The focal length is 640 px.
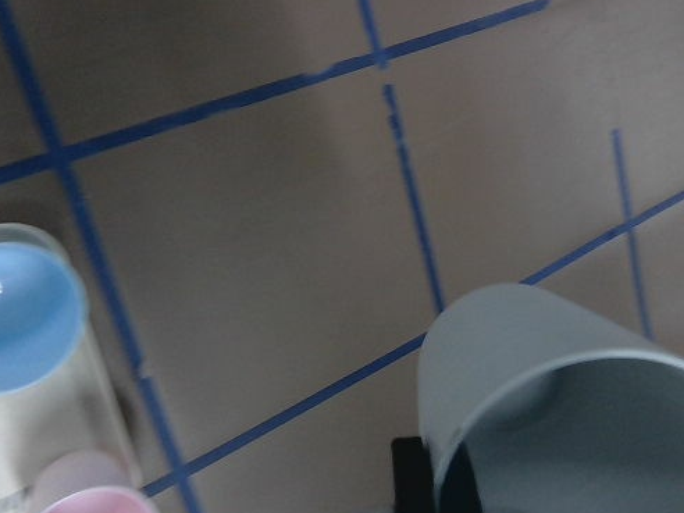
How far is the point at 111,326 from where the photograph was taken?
1.456 ft

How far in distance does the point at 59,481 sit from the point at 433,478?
1.067 feet

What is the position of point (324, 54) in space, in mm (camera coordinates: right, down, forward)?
(-13, -152, 485)

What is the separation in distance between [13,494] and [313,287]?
0.791ft

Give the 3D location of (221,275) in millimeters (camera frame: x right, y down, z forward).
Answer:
(-87, 14, 473)

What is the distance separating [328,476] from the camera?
21.02 inches

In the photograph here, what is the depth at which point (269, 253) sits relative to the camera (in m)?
0.487

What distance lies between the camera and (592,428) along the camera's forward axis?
192 millimetres

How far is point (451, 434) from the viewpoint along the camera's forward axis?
0.136 meters

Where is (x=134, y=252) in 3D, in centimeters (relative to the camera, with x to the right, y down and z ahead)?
(-14.0, -0.3, 44.4)

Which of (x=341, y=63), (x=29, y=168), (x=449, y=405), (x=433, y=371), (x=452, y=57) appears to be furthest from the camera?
(x=452, y=57)

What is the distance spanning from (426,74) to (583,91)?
0.180m

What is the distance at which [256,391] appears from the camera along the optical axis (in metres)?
0.496

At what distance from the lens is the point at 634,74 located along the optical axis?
0.633m

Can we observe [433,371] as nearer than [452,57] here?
Yes

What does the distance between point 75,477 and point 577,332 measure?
0.346 meters

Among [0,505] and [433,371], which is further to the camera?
[0,505]

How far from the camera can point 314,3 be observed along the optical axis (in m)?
0.477

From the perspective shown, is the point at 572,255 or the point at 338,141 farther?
the point at 572,255

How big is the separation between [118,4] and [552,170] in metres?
0.396

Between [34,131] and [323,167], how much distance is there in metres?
0.197

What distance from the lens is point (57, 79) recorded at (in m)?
0.411

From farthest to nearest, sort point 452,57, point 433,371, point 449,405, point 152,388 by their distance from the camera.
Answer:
point 452,57, point 152,388, point 433,371, point 449,405
